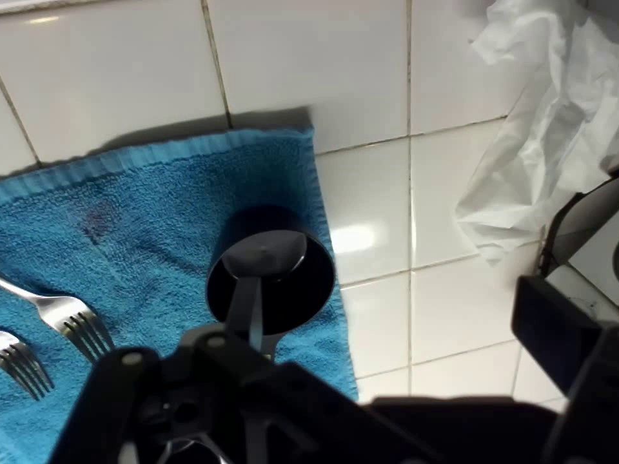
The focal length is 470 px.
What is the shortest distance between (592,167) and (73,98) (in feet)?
1.105

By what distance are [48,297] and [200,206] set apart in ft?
0.389

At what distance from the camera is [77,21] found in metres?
0.236

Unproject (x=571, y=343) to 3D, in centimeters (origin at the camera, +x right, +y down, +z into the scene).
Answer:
(7.1, 3.0, 12.9)

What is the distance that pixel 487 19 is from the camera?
284 mm

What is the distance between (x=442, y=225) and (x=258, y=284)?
0.789 feet

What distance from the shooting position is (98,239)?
0.957 ft

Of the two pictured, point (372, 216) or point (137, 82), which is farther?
point (372, 216)

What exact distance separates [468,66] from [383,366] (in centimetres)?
26.0

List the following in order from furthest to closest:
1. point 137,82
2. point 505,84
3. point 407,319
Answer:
point 407,319, point 505,84, point 137,82

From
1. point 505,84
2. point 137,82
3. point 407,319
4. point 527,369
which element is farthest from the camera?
point 527,369

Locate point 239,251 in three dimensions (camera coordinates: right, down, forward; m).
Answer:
(-0.047, 0.013, 0.318)

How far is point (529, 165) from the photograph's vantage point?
30.0 cm

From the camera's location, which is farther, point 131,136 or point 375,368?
point 375,368

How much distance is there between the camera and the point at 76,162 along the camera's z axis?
270mm

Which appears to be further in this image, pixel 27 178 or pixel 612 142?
pixel 612 142

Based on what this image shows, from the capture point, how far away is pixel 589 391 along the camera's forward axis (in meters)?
0.090

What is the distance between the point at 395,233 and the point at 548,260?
0.144 metres

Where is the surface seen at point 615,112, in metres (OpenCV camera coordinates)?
(0.194, -0.076, 0.305)

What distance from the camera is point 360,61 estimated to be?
27.8 centimetres

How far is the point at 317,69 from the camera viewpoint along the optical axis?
27.4 cm

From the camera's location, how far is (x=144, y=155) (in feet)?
0.893

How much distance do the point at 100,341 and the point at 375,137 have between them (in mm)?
237
